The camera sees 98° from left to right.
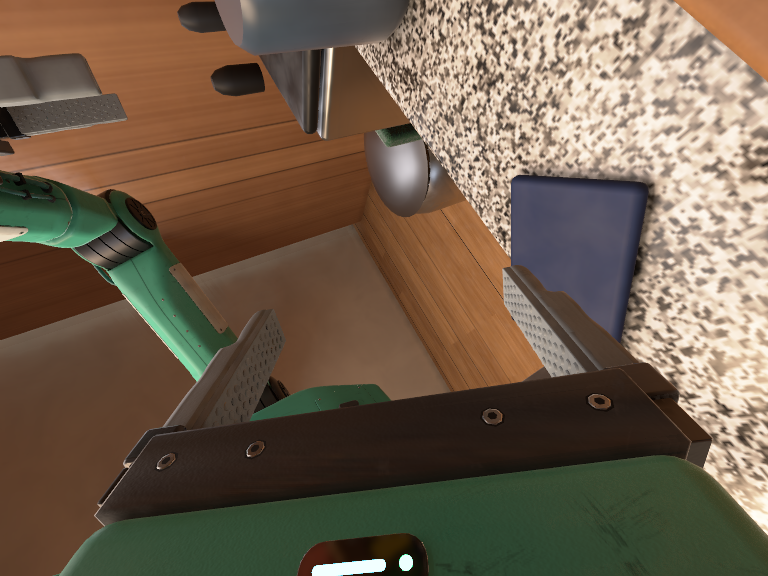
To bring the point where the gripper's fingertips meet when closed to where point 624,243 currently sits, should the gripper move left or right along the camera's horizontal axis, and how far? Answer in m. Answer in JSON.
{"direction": "right", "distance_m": 0.138}

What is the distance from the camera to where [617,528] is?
4.6cm

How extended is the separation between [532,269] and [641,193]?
0.299 feet

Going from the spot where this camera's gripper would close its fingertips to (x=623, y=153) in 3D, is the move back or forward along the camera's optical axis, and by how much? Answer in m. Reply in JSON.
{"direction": "forward", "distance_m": 0.025}

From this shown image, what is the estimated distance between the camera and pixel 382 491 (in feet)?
0.193

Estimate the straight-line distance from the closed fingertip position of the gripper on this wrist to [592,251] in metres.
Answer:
0.144

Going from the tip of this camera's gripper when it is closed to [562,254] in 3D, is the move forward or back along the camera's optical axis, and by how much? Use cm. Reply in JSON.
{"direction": "forward", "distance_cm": 6.9}

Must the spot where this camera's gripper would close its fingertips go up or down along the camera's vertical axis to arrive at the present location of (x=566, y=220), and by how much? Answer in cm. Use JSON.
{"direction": "up", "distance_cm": 5.3}

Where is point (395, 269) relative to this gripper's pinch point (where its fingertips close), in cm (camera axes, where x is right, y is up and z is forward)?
(8.9, 15.6, 250.1)

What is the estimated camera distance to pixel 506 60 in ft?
0.752

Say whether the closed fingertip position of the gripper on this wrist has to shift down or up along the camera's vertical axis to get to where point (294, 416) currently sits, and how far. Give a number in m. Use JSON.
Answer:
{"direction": "down", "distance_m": 0.021}

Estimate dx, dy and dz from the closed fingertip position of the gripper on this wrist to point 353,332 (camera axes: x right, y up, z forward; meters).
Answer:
(-0.244, -0.344, 2.493)

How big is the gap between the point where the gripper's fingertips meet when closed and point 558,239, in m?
0.143

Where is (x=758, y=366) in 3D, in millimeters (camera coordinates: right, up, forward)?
(193, -40, 173)

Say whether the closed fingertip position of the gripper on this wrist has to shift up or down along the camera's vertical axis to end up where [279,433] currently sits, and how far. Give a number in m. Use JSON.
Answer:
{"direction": "down", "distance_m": 0.024}

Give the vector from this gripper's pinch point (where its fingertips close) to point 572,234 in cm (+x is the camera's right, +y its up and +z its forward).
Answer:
(12.2, 4.4, 5.7)

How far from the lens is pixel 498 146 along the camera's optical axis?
0.856ft

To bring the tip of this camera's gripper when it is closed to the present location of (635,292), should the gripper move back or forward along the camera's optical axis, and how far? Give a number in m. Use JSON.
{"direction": "forward", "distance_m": 0.048}

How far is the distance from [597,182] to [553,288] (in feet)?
0.268

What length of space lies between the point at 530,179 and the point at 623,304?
102 mm
